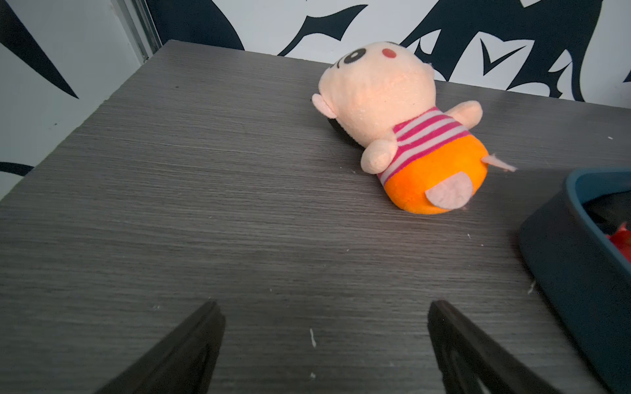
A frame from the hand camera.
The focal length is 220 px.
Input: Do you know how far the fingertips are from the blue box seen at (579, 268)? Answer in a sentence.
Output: The distance separating the blue box from the fingertips is 0.191 m.
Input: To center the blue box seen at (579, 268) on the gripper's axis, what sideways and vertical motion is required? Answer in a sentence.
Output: The in-plane displacement from the gripper axis to the blue box seen at (579, 268) amounts to 0.182 m to the right and 0.027 m down.
